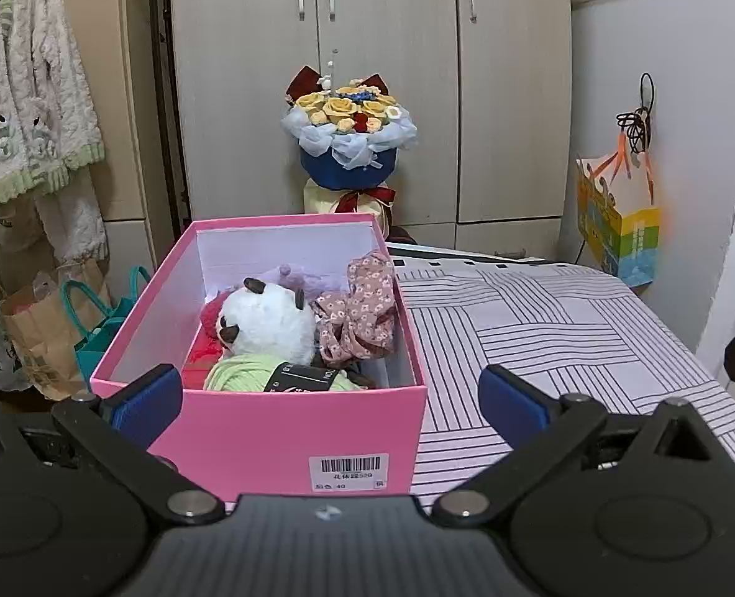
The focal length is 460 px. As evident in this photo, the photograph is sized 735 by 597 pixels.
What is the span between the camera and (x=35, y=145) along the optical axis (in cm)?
83.1

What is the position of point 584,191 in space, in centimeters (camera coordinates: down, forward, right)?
(-23.8, 97.2, 50.9)

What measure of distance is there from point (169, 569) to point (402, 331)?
0.284 metres

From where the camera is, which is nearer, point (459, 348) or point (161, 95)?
point (459, 348)

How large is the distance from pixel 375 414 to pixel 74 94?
1125 mm

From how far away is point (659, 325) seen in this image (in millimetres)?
518

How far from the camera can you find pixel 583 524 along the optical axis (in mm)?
56

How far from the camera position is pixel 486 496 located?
0.214 feet

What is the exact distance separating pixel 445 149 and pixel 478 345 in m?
0.805

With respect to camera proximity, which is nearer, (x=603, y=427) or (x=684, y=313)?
(x=603, y=427)

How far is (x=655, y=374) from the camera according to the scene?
0.432 m

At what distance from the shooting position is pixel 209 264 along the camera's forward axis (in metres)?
0.514

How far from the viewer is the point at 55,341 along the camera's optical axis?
3.202 feet

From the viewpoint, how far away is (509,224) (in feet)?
4.226

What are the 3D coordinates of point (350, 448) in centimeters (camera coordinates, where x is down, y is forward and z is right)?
(9.4, 27.8, -1.0)

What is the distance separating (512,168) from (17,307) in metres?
1.419

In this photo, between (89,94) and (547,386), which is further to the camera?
(89,94)

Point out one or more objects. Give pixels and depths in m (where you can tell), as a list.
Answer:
- light green yarn ball (245, 374): 0.319 m
- pink box (257, 423): 0.261 m
- pale purple plush (304, 277)
- white panda plush (268, 324): 0.353 m
- bed (537, 324): 0.511 m
